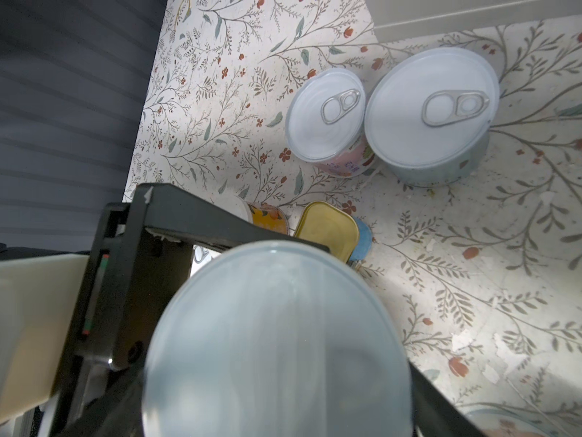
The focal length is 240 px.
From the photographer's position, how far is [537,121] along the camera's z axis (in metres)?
0.182

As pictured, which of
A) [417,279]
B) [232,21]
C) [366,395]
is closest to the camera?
[366,395]

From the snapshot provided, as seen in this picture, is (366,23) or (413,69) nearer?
(413,69)

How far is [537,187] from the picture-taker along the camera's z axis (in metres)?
0.179

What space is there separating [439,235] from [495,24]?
15.8 cm

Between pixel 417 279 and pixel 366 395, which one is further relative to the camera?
pixel 417 279

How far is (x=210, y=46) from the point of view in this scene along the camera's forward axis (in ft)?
1.363

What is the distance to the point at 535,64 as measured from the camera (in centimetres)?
18.5

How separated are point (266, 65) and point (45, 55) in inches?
18.47

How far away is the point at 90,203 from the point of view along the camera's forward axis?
570mm

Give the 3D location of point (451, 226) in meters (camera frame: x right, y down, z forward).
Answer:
(0.126, 0.006, 0.204)

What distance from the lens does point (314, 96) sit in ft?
0.710

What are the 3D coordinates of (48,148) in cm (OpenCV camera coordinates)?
(-51.6, -14.0, 48.3)

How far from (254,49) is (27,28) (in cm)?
44.9

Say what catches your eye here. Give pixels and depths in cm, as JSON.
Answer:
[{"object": "pink-labelled can", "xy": [324, 117], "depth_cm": 20.8}, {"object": "pale-blue can", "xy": [430, 109], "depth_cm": 16.5}, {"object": "gold oblong tin", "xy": [328, 226], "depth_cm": 21.0}]

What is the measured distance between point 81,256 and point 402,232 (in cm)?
22.4

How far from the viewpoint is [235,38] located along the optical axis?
37.8cm

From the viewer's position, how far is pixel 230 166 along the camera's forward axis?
35.9 cm
